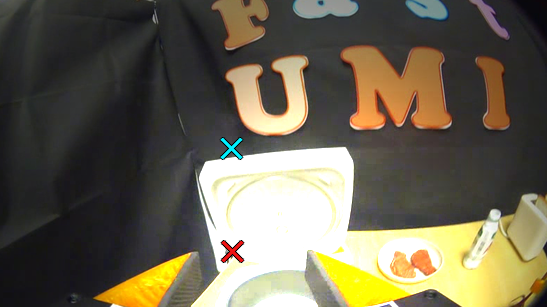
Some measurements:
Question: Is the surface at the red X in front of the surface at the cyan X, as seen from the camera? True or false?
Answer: True.

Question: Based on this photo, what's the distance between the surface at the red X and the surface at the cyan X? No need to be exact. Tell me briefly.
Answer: approx 61 centimeters

